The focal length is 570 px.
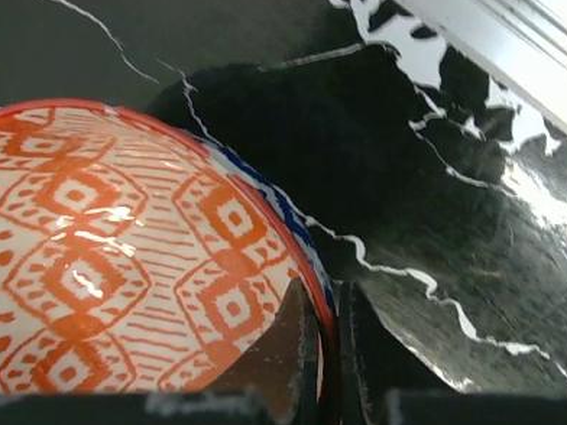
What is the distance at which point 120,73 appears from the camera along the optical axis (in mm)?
177

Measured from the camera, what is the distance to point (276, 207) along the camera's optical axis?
0.404 feet

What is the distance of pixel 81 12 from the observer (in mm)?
175

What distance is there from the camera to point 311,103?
0.537 feet

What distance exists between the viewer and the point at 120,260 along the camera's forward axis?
16.9 centimetres

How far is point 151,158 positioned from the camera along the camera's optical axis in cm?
15.0

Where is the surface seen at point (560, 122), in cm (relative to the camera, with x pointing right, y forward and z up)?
(7.5, 14.7, 2.5)

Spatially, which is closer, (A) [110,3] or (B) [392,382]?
(B) [392,382]

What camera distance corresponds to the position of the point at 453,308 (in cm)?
17.0

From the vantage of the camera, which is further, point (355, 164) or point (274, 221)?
point (355, 164)

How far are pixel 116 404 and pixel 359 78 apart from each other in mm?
136

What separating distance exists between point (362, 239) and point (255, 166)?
0.129 feet

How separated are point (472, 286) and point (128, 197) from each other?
10.3 centimetres

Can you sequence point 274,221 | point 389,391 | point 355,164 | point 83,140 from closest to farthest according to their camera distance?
point 389,391, point 274,221, point 83,140, point 355,164

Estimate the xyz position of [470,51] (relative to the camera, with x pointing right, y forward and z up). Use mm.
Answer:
(50, 149, 44)

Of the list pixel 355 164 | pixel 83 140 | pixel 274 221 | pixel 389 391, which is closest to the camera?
pixel 389 391

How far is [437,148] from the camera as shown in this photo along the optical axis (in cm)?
15.8

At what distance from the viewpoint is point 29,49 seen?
18.3 cm

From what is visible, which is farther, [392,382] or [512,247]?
[512,247]

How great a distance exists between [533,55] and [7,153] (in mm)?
137

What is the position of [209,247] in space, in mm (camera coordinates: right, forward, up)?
(-21, 164, -10)

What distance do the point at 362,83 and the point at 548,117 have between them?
0.170 feet
